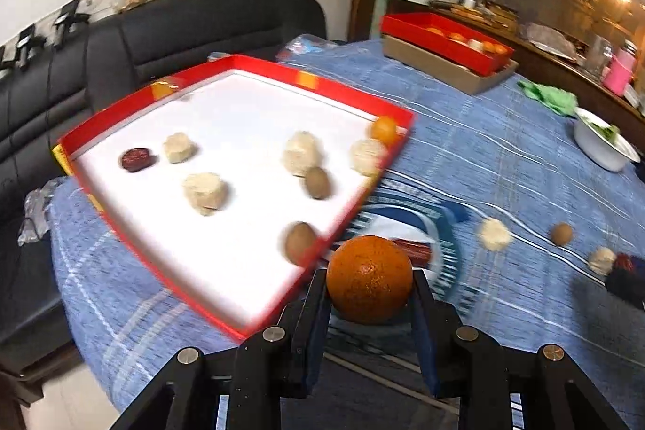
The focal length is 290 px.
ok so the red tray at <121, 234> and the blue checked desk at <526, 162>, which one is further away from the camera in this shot The blue checked desk
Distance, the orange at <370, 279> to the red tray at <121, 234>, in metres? 0.147m
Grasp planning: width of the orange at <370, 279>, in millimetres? 32mm
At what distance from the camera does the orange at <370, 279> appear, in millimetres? 99mm
